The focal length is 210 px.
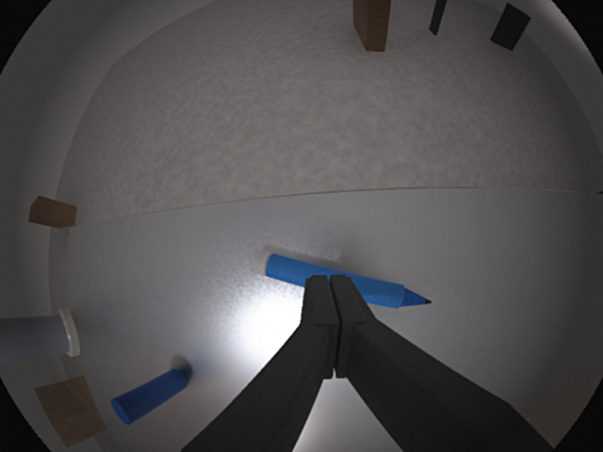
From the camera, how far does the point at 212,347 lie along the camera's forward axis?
0.441ft

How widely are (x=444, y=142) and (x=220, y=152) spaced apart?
4.382 ft

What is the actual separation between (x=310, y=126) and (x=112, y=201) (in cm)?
178.3

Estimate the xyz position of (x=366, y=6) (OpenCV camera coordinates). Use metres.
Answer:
(0.420, -1.410, 0.758)

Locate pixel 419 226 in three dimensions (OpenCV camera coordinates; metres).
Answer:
(0.079, 0.000, 0.126)

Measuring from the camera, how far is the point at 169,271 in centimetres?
15.1

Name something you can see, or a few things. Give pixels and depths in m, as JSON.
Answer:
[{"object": "cylinder", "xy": [148, 395], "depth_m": 0.089}, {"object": "marker", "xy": [304, 270], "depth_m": 0.119}]

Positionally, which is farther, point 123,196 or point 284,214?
point 123,196

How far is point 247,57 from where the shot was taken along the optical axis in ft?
4.329

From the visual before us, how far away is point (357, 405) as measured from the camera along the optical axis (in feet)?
0.360

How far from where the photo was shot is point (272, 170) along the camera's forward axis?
108.0cm

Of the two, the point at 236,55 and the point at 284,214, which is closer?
the point at 284,214

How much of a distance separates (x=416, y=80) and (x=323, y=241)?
1566 millimetres

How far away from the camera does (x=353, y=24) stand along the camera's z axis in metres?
1.216

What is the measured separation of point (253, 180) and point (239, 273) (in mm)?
1012

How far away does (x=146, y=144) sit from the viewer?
1.341m

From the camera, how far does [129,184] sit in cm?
130.1

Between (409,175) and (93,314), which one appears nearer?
(93,314)
